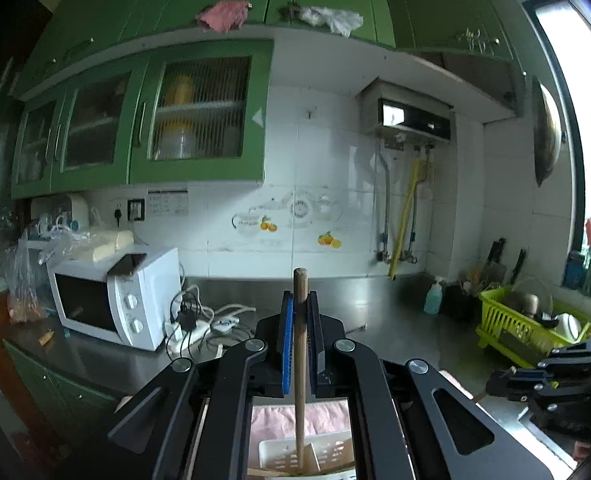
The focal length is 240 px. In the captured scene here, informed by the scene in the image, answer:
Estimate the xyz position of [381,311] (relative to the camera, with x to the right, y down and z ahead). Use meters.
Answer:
(0.354, 0.298, 0.904)

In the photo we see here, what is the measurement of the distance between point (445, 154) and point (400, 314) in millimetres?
722

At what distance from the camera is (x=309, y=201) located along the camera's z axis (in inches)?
35.38

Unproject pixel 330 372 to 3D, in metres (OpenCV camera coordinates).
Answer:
(0.012, 0.046, 0.073)

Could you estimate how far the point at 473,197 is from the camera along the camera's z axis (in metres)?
0.828

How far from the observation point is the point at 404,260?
38.61 inches

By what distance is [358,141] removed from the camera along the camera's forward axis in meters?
0.875

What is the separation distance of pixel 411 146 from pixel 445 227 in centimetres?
38.0

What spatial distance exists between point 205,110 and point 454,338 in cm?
106.8

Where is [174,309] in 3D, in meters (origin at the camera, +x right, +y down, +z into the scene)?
(-0.365, 0.210, 0.630)

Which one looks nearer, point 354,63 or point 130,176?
point 130,176

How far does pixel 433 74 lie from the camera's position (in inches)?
20.34

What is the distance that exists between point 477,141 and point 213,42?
3.661ft

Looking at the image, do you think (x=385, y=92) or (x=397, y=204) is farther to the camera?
(x=397, y=204)

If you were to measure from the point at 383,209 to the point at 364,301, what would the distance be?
407 millimetres

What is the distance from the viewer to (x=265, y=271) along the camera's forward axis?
0.921 m

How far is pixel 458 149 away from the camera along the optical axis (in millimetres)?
779

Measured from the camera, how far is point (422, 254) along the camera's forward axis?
0.997 metres

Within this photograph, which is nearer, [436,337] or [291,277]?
[436,337]

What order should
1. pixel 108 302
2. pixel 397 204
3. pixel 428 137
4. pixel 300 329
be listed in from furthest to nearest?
pixel 397 204
pixel 428 137
pixel 108 302
pixel 300 329

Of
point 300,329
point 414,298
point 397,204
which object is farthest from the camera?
point 414,298

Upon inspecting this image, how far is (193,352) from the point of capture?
23.03 inches

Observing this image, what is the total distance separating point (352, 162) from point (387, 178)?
16.7cm
